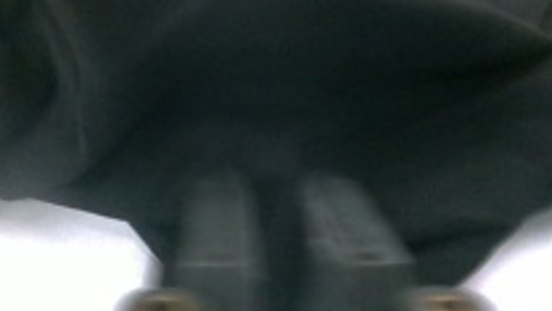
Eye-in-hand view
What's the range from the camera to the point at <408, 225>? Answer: 10.2 cm
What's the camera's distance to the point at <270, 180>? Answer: 10.5 cm
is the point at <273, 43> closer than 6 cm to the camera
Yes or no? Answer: no
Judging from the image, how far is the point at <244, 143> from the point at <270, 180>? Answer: 0.8 cm
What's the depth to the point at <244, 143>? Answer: 10.5 cm
